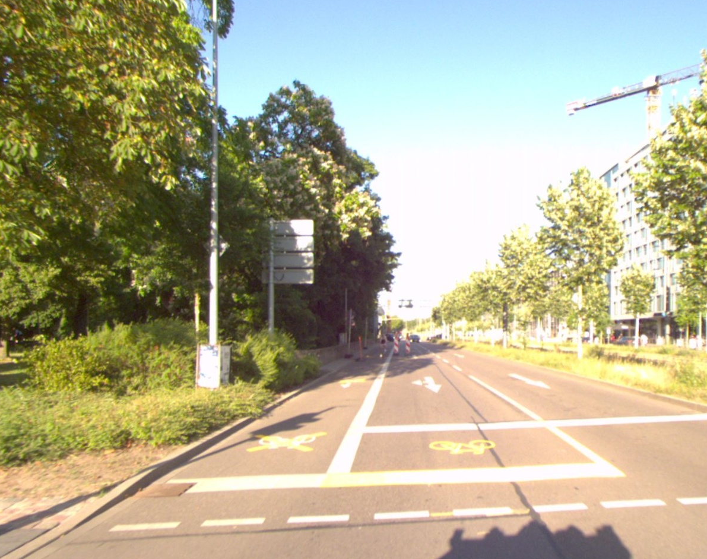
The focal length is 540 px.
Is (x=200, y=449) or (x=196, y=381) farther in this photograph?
(x=196, y=381)

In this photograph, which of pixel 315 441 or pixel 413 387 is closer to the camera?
pixel 315 441

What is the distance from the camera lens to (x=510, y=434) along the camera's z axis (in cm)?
828

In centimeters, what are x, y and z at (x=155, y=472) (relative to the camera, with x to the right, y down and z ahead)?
(-233, 235, 677)

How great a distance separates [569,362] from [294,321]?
40.1 ft

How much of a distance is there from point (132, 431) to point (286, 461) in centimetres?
202

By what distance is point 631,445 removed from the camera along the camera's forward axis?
23.0 ft

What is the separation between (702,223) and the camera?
33.5 feet

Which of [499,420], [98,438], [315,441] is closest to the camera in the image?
[98,438]

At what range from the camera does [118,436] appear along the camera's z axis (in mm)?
7337

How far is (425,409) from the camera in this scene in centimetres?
1135

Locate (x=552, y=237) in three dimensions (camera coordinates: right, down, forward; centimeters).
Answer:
(812, -170, 2102)

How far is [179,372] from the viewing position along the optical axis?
11753 millimetres

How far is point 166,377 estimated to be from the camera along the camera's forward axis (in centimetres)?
1167

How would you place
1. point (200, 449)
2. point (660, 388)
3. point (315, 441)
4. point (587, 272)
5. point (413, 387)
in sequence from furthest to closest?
point (587, 272), point (413, 387), point (660, 388), point (315, 441), point (200, 449)

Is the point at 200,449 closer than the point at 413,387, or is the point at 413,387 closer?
the point at 200,449

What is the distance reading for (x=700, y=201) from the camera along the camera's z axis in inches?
449

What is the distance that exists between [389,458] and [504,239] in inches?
969

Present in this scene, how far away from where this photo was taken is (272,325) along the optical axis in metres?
19.3

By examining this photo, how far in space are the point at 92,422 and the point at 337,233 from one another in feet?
56.8

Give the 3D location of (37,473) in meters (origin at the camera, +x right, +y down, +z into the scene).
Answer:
(-3.43, 2.18, 6.46)

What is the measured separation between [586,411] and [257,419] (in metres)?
6.41

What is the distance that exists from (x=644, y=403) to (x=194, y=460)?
9.00 meters
